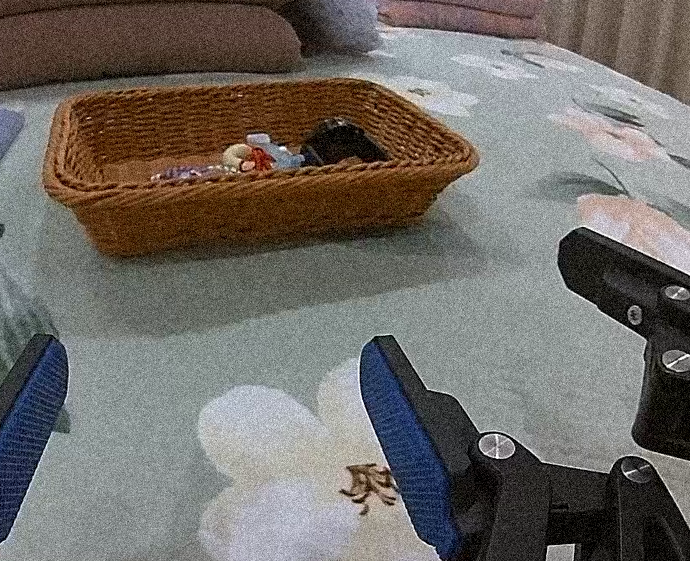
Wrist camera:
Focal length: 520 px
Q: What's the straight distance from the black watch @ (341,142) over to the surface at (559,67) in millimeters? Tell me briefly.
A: Approximately 1026 millimeters.
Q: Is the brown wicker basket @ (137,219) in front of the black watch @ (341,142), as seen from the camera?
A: Yep
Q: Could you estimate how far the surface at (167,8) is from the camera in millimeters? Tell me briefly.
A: I'd say 619 millimeters.
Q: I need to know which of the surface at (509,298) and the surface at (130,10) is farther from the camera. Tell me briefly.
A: The farther one is the surface at (130,10).
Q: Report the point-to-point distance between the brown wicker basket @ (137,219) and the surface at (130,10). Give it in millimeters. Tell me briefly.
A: Around 489 millimeters, point to point.
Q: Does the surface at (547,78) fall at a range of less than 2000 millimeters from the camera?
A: Yep
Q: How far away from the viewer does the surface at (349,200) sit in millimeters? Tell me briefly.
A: Somewhere near 330 millimeters.
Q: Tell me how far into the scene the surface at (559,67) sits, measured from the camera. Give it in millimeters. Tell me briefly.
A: About 1144 millimeters.
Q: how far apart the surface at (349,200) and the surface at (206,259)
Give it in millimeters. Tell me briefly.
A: Best guess: 99 millimeters.
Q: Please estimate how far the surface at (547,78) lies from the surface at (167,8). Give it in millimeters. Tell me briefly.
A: Roughly 770 millimeters in a straight line.
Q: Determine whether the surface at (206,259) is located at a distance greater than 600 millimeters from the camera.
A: Nope
